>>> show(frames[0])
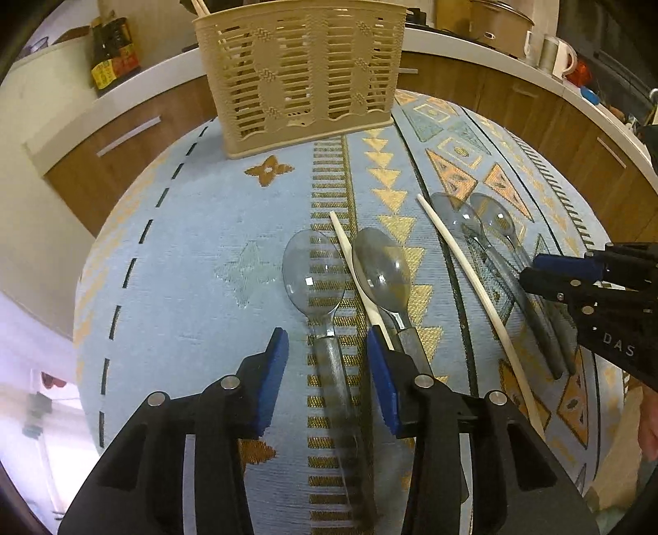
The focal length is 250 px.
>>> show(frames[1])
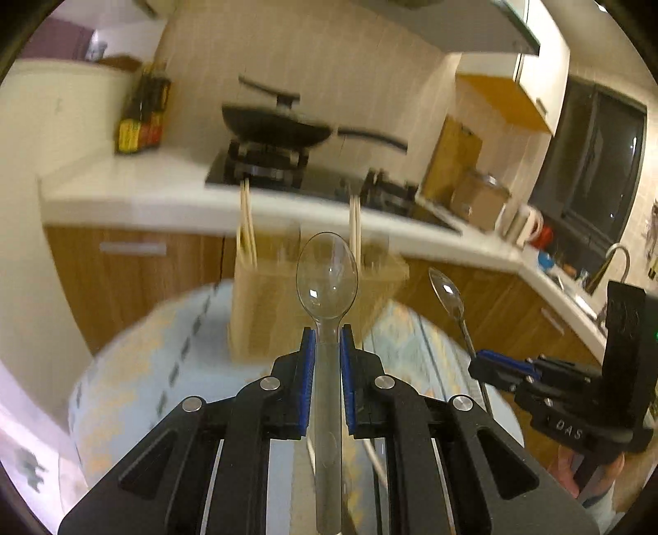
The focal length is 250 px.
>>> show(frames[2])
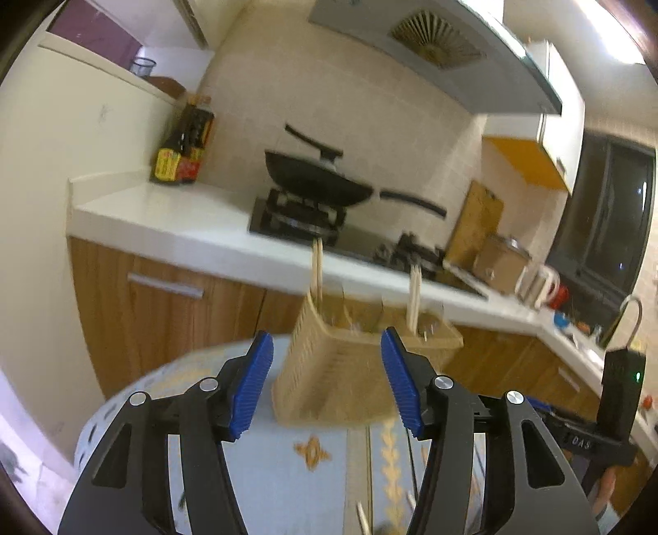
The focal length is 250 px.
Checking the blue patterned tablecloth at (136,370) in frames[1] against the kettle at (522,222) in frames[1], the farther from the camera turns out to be the kettle.
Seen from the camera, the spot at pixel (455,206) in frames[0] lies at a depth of 18 cm.
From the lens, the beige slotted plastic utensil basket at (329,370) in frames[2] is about 21 cm away.
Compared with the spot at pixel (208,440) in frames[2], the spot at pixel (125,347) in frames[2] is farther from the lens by 33 cm.
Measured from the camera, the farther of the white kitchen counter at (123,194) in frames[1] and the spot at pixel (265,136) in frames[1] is the spot at pixel (265,136) in frames[1].
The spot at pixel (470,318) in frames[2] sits 57 cm from the camera.
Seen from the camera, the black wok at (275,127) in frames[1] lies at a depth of 49 cm.
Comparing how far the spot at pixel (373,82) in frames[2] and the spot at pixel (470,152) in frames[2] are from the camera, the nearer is the spot at pixel (373,82) in frames[2].
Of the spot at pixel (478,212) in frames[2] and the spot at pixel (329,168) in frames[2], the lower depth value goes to the spot at pixel (329,168) in frames[2].
